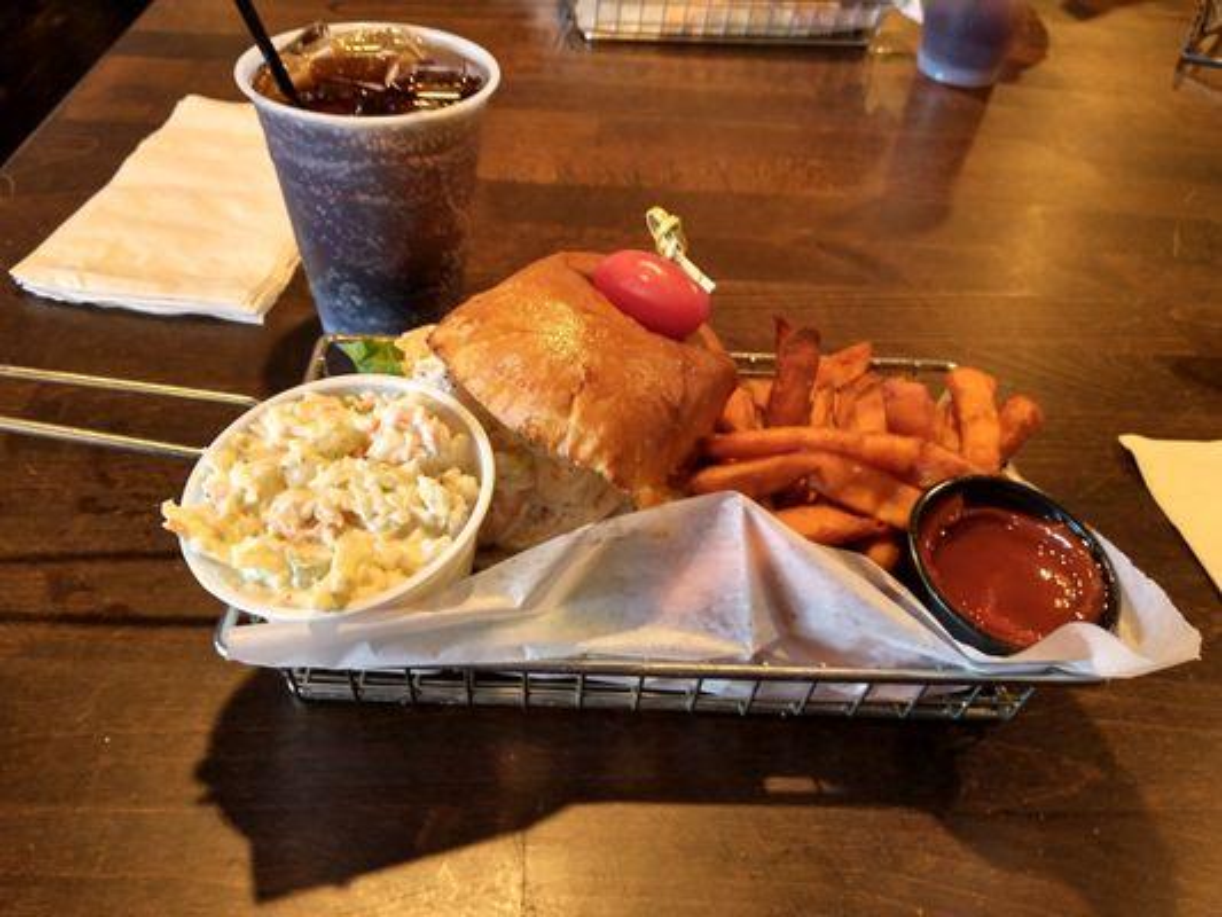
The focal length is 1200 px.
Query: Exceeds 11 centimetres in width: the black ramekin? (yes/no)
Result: no
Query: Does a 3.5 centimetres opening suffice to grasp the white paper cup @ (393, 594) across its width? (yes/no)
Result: no
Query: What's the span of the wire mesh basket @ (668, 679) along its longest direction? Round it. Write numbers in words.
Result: twenty-six centimetres
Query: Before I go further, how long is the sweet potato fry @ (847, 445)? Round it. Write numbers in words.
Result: eight centimetres
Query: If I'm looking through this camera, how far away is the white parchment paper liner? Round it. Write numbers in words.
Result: thirty-four centimetres
